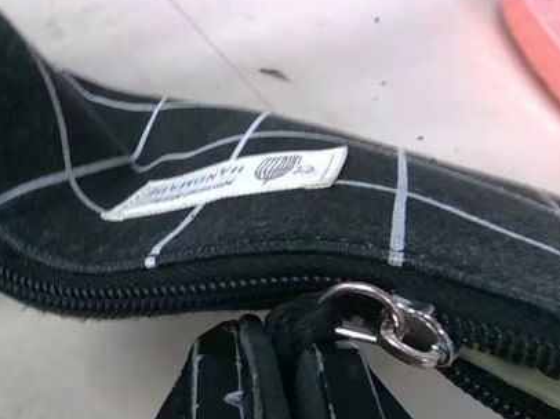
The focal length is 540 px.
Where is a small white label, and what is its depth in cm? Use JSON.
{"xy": [231, 178], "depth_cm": 10.6}
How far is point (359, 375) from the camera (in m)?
0.073
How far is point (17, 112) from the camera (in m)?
0.106
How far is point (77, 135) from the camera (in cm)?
12.0
